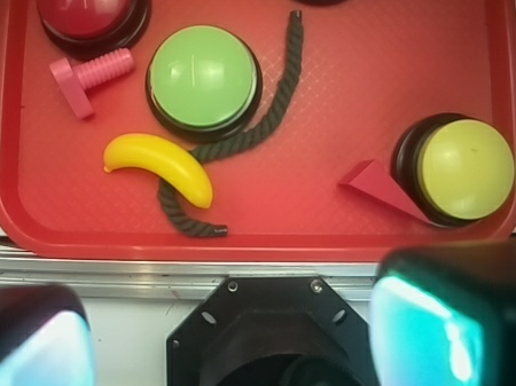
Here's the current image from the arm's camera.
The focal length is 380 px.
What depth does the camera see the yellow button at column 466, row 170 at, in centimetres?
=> about 25.3 cm
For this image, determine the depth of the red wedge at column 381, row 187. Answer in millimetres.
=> about 268 mm
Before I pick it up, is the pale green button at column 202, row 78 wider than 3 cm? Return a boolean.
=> true
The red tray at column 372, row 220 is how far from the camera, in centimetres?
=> about 28.2 cm
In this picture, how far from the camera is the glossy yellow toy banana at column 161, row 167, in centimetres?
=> about 26.0 cm
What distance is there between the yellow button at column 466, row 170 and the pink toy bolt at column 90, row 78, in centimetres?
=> about 27.0 cm
